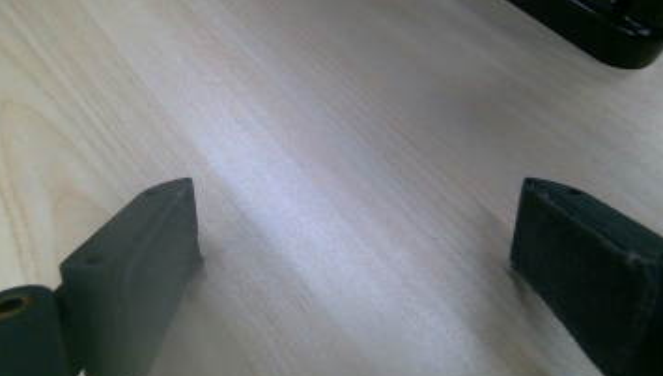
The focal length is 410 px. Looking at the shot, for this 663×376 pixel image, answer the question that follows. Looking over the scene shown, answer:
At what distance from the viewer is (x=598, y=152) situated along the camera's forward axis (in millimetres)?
119

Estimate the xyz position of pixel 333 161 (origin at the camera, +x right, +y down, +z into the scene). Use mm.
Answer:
(0, -8, 116)

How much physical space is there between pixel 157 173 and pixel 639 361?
0.113m

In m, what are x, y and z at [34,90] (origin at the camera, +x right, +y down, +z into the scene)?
(-0.097, -0.032, 0.128)

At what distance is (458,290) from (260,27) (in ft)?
0.351

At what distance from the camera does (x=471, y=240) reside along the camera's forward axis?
10.6 centimetres

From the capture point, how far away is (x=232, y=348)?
94 mm

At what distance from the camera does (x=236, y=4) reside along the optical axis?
14.6cm

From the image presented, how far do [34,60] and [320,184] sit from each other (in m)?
0.109

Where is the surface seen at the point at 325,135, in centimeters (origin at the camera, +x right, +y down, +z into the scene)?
(-0.2, -1.6, 12.1)

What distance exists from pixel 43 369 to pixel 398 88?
11.2 cm

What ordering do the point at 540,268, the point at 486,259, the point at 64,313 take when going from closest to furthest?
the point at 64,313 < the point at 540,268 < the point at 486,259

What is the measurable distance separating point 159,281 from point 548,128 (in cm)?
11.3

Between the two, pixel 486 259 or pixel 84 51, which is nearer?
pixel 486 259

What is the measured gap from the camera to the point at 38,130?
0.121 m

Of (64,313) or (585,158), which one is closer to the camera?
(64,313)

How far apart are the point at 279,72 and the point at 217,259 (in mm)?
64

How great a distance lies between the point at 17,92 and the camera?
12.7cm

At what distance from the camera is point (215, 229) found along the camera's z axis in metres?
0.107

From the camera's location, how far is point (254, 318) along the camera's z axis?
0.097 meters

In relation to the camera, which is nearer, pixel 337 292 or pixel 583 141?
pixel 337 292

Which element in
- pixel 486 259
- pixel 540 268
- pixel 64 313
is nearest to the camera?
pixel 64 313

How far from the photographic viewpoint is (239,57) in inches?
5.30
